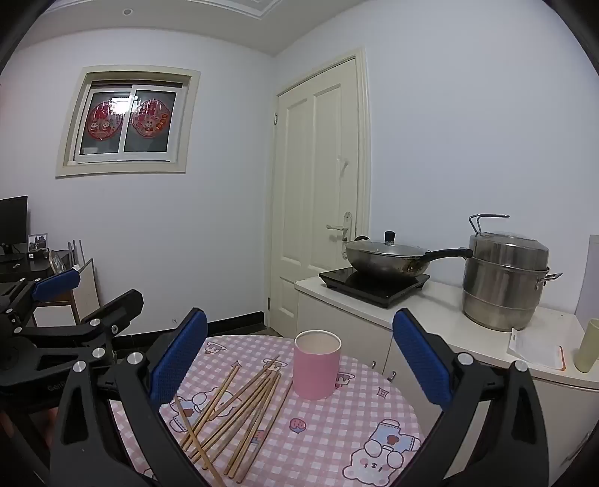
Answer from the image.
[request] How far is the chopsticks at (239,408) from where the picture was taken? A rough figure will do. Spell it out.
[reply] thirty centimetres
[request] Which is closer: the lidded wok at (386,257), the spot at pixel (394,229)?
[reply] the lidded wok at (386,257)
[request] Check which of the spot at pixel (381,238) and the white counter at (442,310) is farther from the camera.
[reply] the spot at pixel (381,238)
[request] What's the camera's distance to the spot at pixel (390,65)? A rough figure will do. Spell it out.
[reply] eighty-eight centimetres
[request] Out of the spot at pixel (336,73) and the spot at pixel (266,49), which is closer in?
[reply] the spot at pixel (336,73)
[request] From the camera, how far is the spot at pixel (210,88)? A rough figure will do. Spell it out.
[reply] one hundred forty-two centimetres
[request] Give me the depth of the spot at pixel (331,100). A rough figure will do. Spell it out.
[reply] one hundred twenty-four centimetres
